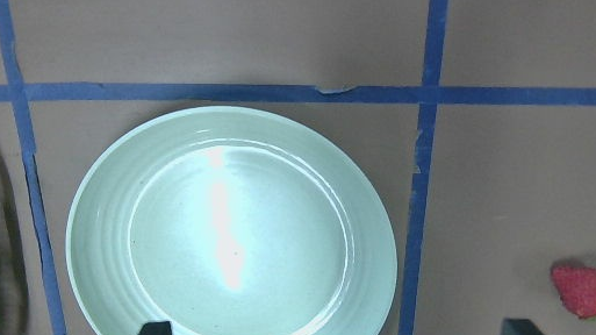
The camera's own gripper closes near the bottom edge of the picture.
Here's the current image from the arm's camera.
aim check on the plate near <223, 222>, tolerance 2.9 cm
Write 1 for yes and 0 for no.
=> 0
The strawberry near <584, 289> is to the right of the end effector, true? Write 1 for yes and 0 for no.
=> 1
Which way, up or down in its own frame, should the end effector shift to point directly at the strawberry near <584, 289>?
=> down
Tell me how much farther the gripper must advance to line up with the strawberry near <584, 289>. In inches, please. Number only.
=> 6.1
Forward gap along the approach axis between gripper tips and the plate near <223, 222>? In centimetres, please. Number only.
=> 17.4
